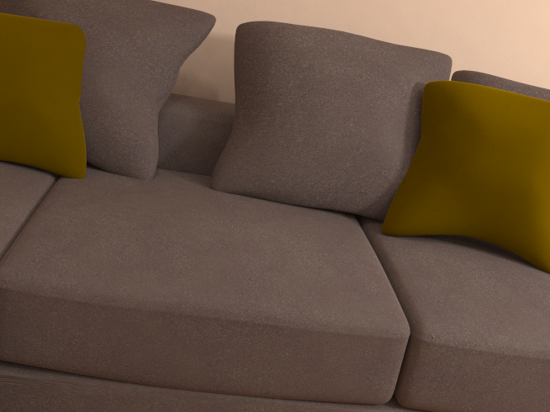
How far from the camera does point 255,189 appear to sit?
2.39 metres

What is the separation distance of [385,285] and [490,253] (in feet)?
1.62

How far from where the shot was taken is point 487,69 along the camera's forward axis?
3.04m

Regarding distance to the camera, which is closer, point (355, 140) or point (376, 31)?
point (355, 140)

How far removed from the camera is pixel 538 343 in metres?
1.81

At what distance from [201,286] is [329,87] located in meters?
0.91

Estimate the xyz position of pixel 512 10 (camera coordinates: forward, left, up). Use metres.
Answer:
(2.96, -0.97, 0.80)

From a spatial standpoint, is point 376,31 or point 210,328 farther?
point 376,31

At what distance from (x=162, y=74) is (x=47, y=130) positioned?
43 cm

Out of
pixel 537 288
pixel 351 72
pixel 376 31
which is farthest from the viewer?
pixel 376 31

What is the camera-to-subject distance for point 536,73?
3054 millimetres

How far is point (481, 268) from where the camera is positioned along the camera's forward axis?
2.14 meters

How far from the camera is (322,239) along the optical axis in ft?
7.02

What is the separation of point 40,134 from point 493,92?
1435mm

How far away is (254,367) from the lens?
5.78 feet

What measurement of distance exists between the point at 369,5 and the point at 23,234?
5.58 feet

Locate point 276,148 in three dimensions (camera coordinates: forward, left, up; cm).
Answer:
(236, 0, 19)

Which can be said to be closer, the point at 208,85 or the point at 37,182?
the point at 37,182

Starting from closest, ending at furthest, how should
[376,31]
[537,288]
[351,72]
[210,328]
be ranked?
1. [210,328]
2. [537,288]
3. [351,72]
4. [376,31]

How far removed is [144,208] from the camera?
2.11 meters

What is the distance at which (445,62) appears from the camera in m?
2.59

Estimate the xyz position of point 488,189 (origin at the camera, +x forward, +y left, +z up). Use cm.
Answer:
(219, -65, 5)

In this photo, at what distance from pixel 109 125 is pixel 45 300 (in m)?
0.85
